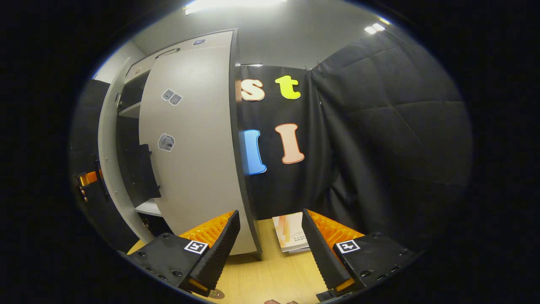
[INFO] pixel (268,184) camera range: 84.4 cm
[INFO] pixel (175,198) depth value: 27.4 cm
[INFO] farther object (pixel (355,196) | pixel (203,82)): Pixel (355,196)
